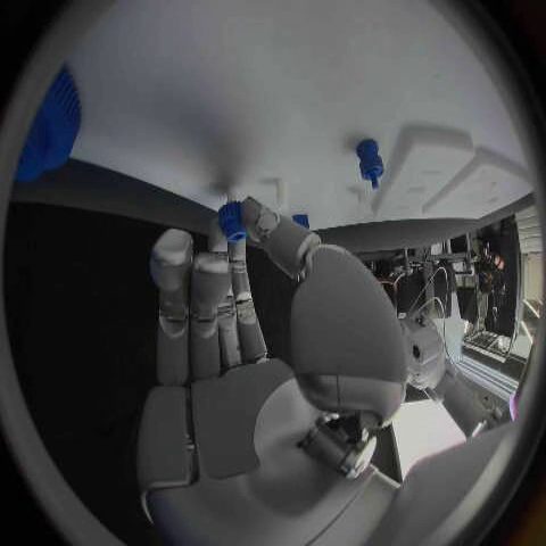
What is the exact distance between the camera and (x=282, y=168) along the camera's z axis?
0.099 metres

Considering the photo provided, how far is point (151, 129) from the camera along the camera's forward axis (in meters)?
0.051

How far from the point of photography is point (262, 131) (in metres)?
0.068

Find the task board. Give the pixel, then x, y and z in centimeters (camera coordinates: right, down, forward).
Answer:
(284, 102), at (0.7, -5.9, 5.2)

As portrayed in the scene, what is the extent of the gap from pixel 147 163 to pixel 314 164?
4.38 inches

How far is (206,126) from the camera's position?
6.0 cm

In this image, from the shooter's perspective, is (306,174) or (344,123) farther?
(306,174)

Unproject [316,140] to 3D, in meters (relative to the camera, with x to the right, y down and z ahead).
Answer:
(0.027, -0.059, 0.073)

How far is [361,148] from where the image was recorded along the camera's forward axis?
0.070 meters

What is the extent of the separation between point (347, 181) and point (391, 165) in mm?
39

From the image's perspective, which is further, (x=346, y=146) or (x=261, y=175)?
(x=261, y=175)

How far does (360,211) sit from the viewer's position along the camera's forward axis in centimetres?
16.6

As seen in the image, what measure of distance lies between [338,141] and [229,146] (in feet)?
0.207

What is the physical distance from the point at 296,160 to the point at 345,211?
109 mm

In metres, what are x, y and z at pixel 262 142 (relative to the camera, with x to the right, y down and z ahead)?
(-0.004, -0.058, 0.075)

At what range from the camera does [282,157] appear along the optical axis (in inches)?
3.47

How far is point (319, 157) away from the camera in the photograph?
87 mm
